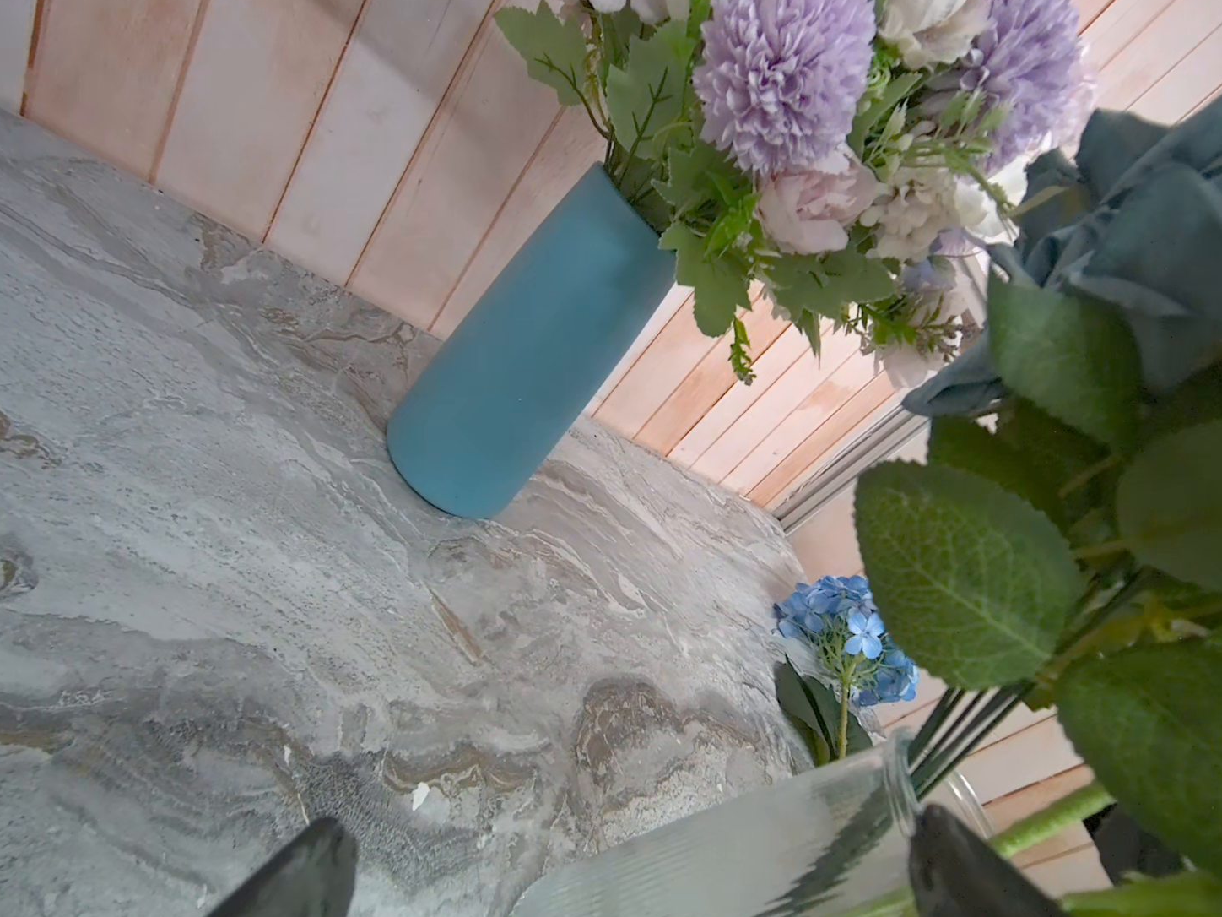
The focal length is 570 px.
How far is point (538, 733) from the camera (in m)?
0.341
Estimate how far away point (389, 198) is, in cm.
45.9
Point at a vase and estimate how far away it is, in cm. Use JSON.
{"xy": [754, 907], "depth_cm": 19.3}
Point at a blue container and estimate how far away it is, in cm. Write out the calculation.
Pixel: (534, 350)
Edges: (421, 495), (639, 217)
Size in the image = sqrt((639 - 421)^2 + (495 - 217)^2) = 353 px
Real size ≈ 20.7 cm
Depth = focal length * real size / size in the image = 570 * 20.7 / 353 = 33.4 cm
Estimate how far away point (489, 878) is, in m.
0.272
